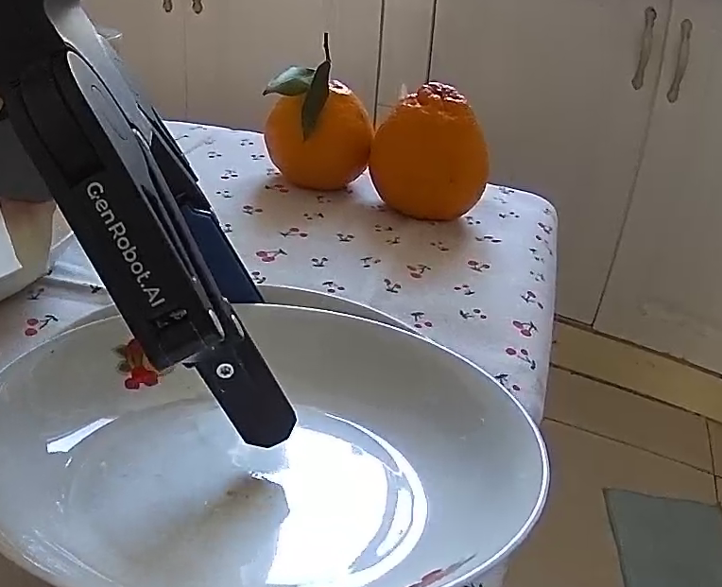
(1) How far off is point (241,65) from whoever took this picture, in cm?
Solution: 124.9cm.
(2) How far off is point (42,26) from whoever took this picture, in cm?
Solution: 15.8cm.
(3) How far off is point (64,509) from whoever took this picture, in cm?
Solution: 17.2cm.
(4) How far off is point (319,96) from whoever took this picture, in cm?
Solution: 45.7cm.
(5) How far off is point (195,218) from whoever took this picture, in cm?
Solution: 27.7cm.
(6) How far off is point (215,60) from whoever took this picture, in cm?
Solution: 125.5cm.
